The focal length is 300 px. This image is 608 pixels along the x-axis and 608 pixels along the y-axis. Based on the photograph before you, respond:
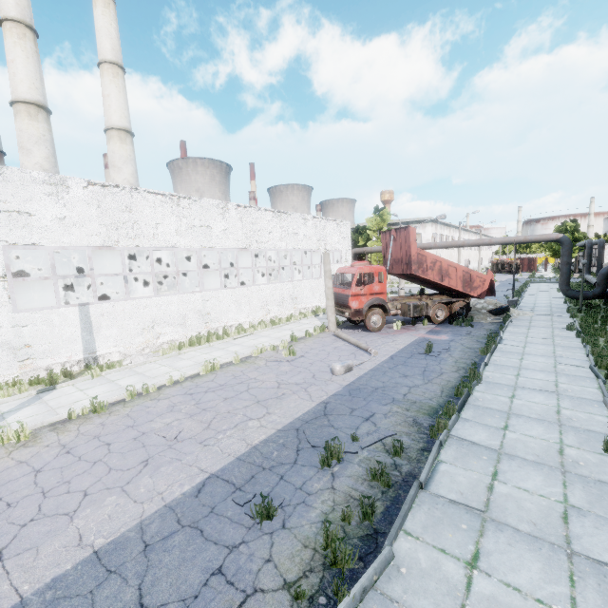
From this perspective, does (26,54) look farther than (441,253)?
No

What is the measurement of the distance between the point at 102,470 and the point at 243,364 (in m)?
6.69

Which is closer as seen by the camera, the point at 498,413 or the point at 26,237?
the point at 498,413

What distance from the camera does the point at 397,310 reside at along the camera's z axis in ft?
58.7

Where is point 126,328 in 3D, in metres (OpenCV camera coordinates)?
(-8.36, 1.14, 14.34)

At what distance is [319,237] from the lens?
26.1 m

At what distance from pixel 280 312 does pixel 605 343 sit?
1768 centimetres

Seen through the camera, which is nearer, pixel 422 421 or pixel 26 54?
pixel 422 421

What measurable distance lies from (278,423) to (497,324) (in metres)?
15.8

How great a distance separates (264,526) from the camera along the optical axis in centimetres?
477

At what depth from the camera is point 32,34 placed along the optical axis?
25.5m

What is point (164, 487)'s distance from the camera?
225 inches

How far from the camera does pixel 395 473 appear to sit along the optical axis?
229 inches

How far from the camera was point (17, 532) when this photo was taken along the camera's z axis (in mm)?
4867

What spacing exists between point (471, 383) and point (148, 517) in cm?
876

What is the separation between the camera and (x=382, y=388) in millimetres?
9734

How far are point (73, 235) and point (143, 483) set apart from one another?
11.2 metres

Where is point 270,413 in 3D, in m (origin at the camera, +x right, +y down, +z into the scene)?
(-0.93, 3.03, 8.38)

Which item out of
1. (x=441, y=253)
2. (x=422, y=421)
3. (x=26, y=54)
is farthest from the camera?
(x=441, y=253)

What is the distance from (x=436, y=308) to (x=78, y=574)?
59.8ft

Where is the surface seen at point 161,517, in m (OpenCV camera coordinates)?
(-2.37, 3.54, 5.04)

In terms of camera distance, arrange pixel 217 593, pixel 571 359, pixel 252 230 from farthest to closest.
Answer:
pixel 252 230
pixel 571 359
pixel 217 593

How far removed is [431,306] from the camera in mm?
18078
